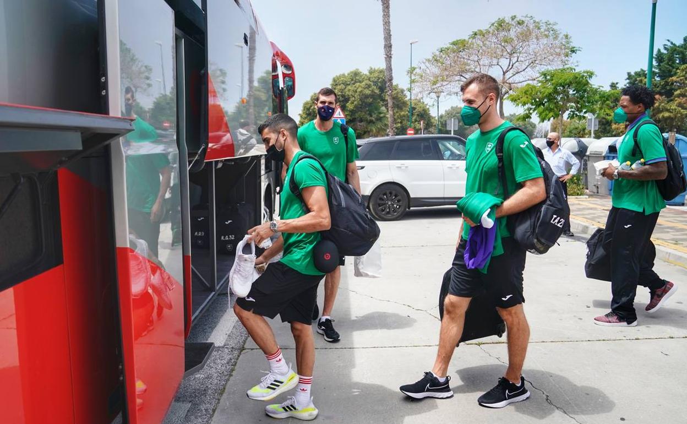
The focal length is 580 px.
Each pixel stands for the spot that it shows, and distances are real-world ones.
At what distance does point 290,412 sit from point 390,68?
26188 mm

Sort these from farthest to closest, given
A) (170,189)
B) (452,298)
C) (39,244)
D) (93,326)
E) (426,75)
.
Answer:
(426,75), (452,298), (170,189), (93,326), (39,244)

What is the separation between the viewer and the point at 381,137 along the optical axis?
11719 mm

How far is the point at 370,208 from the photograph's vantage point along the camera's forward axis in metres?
11.7

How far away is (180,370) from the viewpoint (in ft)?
9.66

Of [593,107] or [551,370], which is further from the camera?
[593,107]

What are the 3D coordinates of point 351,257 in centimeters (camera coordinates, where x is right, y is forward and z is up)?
(11, 797, -64)

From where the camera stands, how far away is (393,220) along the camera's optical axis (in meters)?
11.7

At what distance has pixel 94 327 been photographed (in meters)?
2.32

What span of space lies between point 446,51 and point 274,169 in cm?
2552

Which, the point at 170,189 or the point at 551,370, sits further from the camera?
the point at 551,370

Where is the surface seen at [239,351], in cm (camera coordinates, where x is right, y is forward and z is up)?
(-80, 446, -107)

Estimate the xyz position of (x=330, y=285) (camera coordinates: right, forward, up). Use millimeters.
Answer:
(-112, 4766, -608)

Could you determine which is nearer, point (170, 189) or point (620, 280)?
point (170, 189)

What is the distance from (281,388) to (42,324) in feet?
5.89

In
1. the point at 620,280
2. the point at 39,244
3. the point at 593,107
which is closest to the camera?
the point at 39,244

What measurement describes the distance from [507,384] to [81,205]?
2.63 m

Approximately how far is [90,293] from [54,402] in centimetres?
44

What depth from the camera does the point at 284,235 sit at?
334 cm

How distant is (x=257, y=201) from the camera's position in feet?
22.9

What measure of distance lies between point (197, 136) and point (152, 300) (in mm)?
2573

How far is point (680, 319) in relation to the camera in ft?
16.7

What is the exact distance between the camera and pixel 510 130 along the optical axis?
3.28 meters
